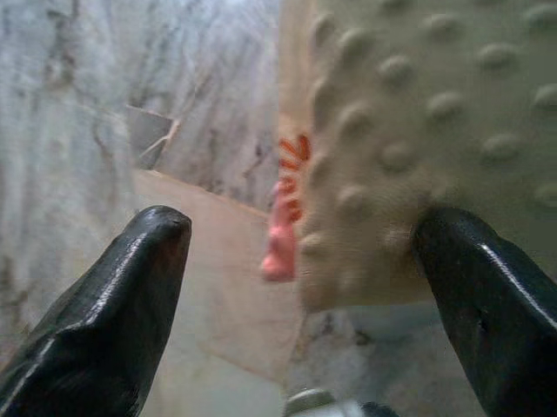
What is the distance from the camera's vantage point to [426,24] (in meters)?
0.095

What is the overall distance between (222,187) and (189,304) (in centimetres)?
18.6

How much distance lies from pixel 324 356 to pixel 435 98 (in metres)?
0.440

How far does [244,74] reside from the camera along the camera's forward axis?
630 mm

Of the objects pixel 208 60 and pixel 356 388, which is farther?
pixel 208 60

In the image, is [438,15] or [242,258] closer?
[438,15]

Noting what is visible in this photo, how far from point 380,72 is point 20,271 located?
26.22 inches

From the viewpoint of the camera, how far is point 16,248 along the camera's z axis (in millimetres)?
582

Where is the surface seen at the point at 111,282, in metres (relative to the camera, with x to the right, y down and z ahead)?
(-0.030, 0.013, 0.063)

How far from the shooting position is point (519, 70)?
0.297 ft

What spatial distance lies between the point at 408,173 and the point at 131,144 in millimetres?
607

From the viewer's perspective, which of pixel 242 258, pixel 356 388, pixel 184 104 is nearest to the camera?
pixel 356 388

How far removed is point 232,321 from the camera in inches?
19.71

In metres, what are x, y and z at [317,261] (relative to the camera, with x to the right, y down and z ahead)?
(0.010, 0.015, 0.101)

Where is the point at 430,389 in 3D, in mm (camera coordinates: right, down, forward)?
(185, 227, 440)

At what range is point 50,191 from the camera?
1.994 feet

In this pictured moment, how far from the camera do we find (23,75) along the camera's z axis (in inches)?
27.68

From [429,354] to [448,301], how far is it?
431 mm

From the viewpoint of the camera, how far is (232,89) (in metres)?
0.625

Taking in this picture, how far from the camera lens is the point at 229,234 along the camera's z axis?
1.781ft

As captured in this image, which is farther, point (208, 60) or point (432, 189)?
point (208, 60)

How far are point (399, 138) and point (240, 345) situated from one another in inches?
17.92

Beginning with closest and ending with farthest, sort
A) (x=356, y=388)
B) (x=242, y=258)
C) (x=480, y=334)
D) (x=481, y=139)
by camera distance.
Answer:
1. (x=480, y=334)
2. (x=481, y=139)
3. (x=356, y=388)
4. (x=242, y=258)
